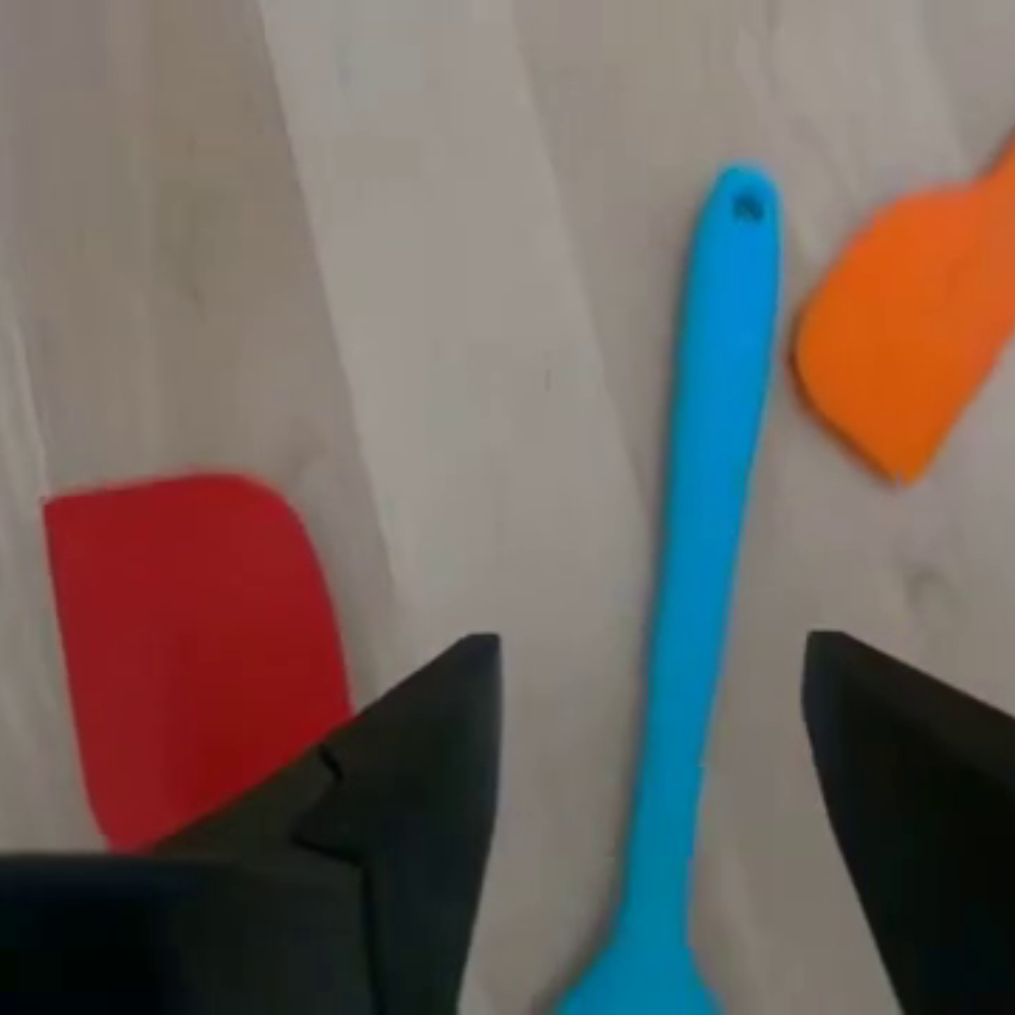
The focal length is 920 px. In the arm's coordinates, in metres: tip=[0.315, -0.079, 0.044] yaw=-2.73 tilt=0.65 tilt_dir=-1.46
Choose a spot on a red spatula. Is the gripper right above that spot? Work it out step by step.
Red spatula: at (198, 644)
Spot straight below the gripper: (565, 695)
Gap right in the image ≈ -0.058 m
Gap up in the image ≈ 0.007 m
Image right, in the arm's axes = (cos(yaw), sin(yaw)) = (cos(-2.73), sin(-2.73)) = (-0.916, -0.400)
Image up, in the arm's axes = (-sin(yaw), cos(yaw)) = (0.400, -0.916)
Move = gap right × image right + gap up × image up = -0.058 × (-0.916, -0.400) + 0.007 × (0.400, -0.916) = (0.056, 0.017) m
New position = tip + move = (0.315, -0.079) + (0.056, 0.017) = (0.371, -0.062) m
Length of the move = √(0.056² + 0.017²) = 0.059 m
Lined up (within 0.02 m)? 0.059 ≥ 0.02, so no
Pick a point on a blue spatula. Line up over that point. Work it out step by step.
Blue spatula: at (686, 565)
Spot straight below the gripper: (565, 695)
Gap right in the image ≈ 0.021 m
Gap up in the image ≈ 0.023 m
Image right, in the arm's axes = (cos(yaw), sin(yaw)) = (cos(-2.73), sin(-2.73)) = (-0.916, -0.400)
Image up, in the arm's axes = (-sin(yaw), cos(yaw)) = (0.400, -0.916)
Move = gap right × image right + gap up × image up = 0.021 × (-0.916, -0.400) + 0.023 × (0.400, -0.916) = (-0.010, -0.029) m
New position = tip + move = (0.315, -0.079) + (-0.010, -0.029) = (0.305, -0.108) m
Length of the move = √((-0.010)² + (-0.029)²) = 0.031 m
Lined up already (within 0.02 m)? 0.031 ≥ 0.02, so no
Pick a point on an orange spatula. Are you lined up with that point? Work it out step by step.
Orange spatula: at (940, 283)
Spot straight below the gripper: (565, 695)
Gap right in the image ≈ 0.077 m
Gap up in the image ≈ 0.083 m
Image right, in the arm's axes = (cos(yaw), sin(yaw)) = (cos(-2.73), sin(-2.73)) = (-0.916, -0.400)
Image up, in the arm's axes = (-sin(yaw), cos(yaw)) = (0.400, -0.916)
Move = gap right × image right + gap up × image up = 0.077 × (-0.916, -0.400) + 0.083 × (0.400, -0.916) = (-0.037, -0.107) m
New position = tip + move = (0.315, -0.079) + (-0.037, -0.107) = (0.278, -0.186) m
Length of the move = √((-0.037)² + (-0.107)²) = 0.113 m
Lined up (within 0.02 m)? 0.113 ≥ 0.02, so no
